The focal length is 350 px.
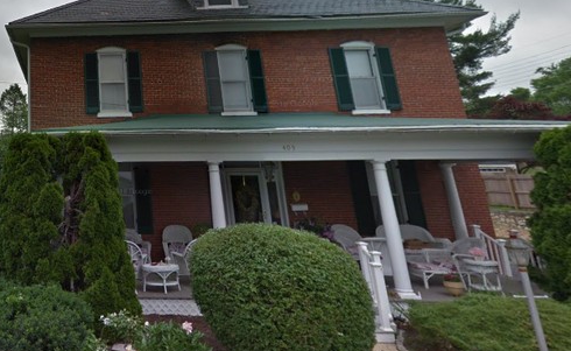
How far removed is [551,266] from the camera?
5889mm

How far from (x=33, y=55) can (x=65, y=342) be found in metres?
9.23

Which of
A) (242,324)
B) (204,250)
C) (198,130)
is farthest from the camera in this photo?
(198,130)

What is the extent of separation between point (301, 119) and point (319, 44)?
3.19m

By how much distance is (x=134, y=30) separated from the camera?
1034 cm

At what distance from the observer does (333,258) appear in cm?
439

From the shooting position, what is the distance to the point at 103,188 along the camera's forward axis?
574 cm

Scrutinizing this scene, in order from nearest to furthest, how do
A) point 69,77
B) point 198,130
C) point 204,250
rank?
point 204,250
point 198,130
point 69,77

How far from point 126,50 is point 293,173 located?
597 cm

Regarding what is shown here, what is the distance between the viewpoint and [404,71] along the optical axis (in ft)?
35.3

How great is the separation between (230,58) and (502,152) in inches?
313

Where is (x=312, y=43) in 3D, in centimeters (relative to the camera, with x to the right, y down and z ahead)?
(92, -416, 1087)

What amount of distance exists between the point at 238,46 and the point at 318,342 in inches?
363

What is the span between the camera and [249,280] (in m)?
4.09

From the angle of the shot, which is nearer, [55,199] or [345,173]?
[55,199]

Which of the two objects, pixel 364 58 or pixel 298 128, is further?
pixel 364 58

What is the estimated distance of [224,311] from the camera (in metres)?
4.10

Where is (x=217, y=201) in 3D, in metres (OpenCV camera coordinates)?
(-1.41, 0.53, 7.64)

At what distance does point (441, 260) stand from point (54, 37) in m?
12.0

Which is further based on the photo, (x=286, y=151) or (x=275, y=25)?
(x=275, y=25)

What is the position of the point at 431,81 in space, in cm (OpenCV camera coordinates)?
(467, -300, 1068)

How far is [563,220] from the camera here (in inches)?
229

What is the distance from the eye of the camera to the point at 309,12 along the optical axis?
35.9 feet
